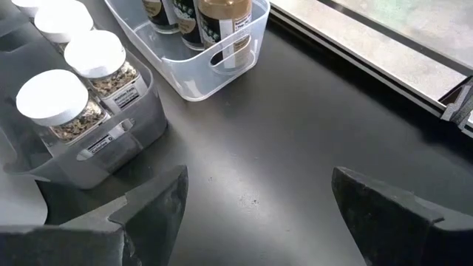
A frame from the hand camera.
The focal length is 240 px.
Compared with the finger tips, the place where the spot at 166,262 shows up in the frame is lower.
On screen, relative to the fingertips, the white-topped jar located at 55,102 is higher.
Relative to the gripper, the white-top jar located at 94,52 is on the left.
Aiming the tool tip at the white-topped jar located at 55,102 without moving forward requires 5.9in to the left and 0.6in up.
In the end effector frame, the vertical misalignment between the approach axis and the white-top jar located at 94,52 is 1.9in up.
